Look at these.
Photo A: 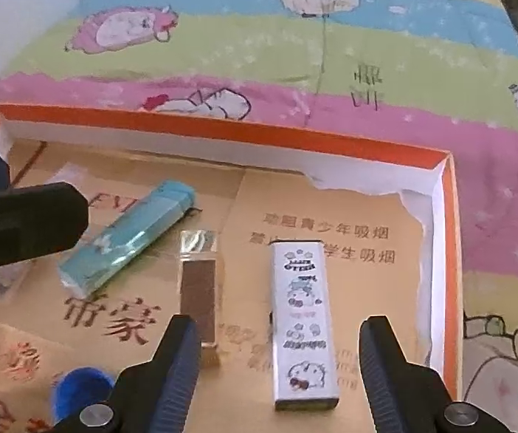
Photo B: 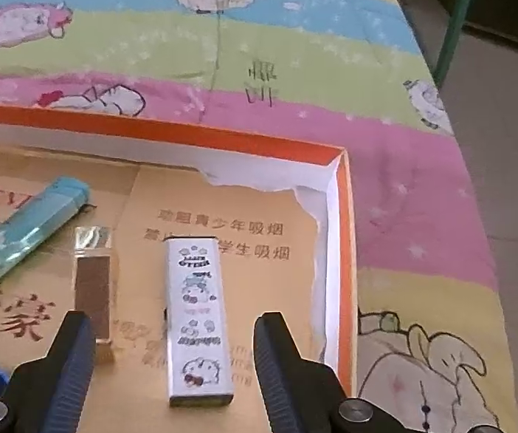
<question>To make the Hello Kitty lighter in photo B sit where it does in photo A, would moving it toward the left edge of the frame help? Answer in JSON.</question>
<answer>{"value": "no"}</answer>
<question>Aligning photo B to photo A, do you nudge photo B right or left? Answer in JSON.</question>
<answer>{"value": "right"}</answer>
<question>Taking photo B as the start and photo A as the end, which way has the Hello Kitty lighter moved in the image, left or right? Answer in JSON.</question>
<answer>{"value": "right"}</answer>
